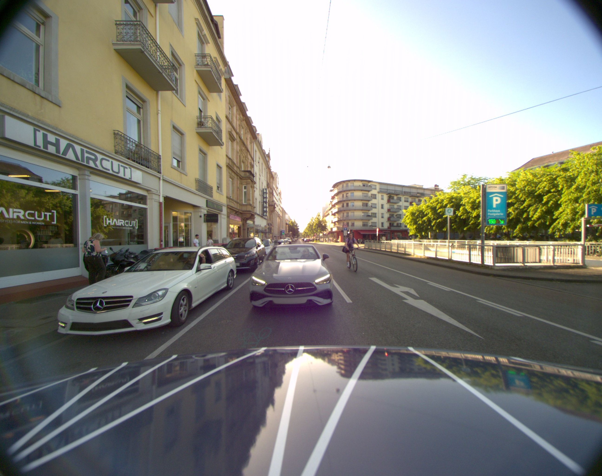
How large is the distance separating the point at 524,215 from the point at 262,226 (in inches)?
1244

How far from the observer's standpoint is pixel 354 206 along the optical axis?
59.8 meters

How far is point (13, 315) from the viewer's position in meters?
4.47

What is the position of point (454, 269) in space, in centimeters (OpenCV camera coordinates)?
(766, 146, 1064)

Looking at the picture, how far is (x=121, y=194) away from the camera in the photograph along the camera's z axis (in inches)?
377

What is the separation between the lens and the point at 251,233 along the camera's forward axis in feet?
98.1

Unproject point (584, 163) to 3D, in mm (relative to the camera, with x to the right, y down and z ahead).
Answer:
(18341, -4978, 13717)

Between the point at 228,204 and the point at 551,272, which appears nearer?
the point at 551,272

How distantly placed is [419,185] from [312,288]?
86.8 m

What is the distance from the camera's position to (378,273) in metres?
9.53

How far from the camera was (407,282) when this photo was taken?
25.6 feet

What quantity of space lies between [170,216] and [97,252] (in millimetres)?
7812

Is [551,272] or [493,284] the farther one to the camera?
[551,272]

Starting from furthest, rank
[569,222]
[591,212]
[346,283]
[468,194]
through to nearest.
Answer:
1. [468,194]
2. [569,222]
3. [591,212]
4. [346,283]

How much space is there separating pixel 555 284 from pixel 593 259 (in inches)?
447

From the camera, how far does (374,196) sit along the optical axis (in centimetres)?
6377

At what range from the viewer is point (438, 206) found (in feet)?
93.1

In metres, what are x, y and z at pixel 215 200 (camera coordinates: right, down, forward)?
(-6.80, -3.14, 16.61)

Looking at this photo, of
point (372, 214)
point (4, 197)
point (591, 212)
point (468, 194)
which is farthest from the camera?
point (372, 214)

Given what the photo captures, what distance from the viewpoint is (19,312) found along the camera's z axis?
4.65 m

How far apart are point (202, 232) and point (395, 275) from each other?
40.1ft

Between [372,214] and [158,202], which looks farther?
[372,214]

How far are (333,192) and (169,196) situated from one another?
2391 inches
